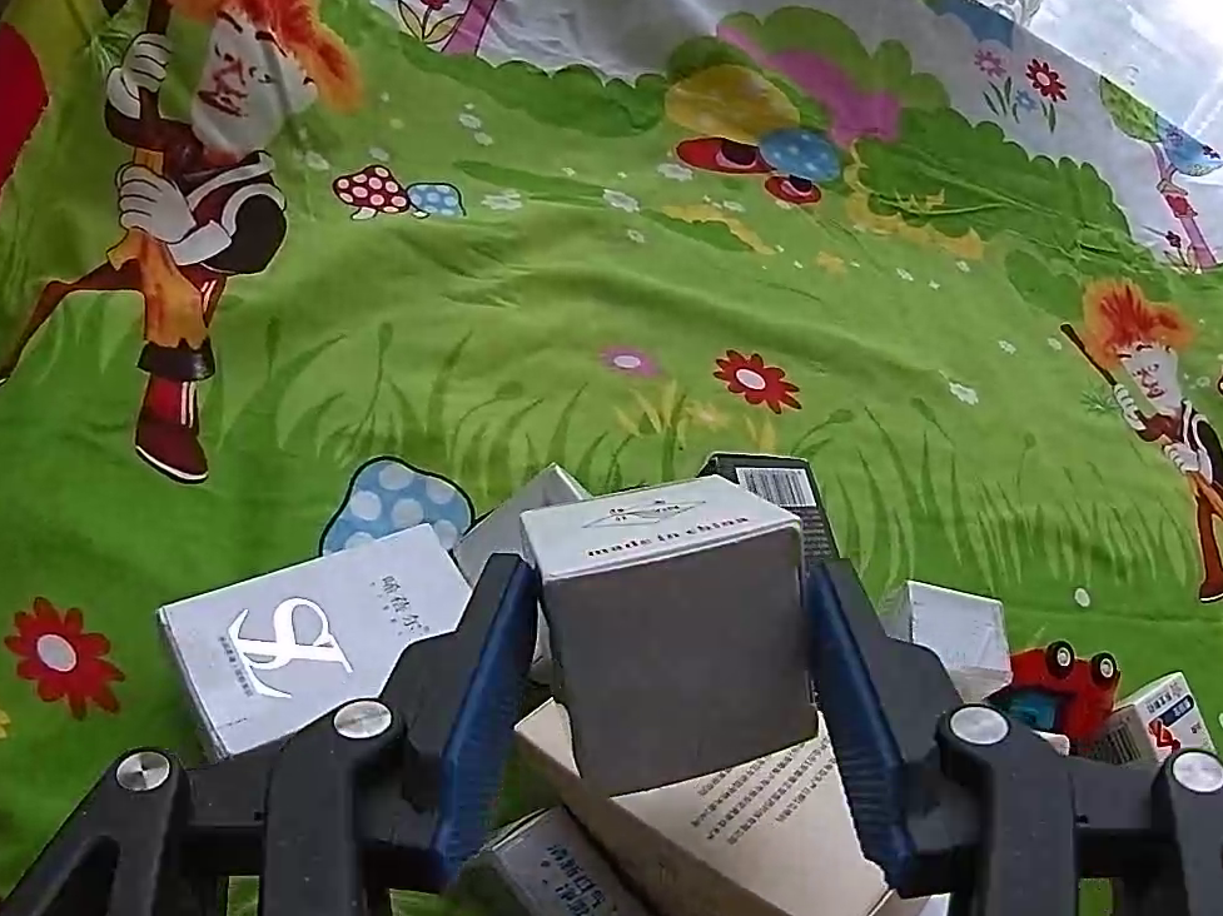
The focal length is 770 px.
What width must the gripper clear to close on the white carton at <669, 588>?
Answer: Somewhere near 3.7cm.
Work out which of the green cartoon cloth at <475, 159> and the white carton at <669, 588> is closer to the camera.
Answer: That's the white carton.
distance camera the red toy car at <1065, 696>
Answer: I'd estimate 24.8cm.
